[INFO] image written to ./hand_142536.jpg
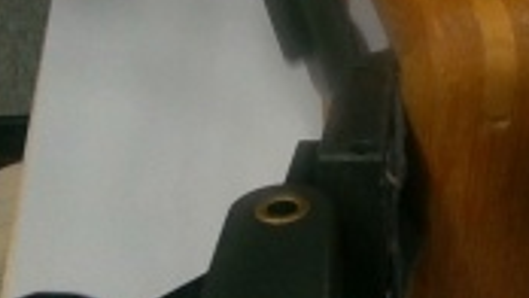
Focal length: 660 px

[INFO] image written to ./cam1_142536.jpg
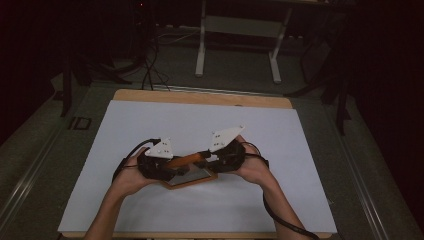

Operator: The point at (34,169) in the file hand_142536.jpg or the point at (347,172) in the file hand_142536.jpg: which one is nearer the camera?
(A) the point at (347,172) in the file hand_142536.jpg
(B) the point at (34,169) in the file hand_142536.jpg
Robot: A
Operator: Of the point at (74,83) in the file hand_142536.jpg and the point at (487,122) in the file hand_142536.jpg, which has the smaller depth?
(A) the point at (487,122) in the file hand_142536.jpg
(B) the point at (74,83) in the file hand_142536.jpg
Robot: A
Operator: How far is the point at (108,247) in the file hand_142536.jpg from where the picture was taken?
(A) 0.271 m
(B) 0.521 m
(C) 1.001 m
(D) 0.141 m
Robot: A
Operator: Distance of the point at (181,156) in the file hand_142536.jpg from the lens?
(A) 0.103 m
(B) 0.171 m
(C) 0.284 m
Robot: C
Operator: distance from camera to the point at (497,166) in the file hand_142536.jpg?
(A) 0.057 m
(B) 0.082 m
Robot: B
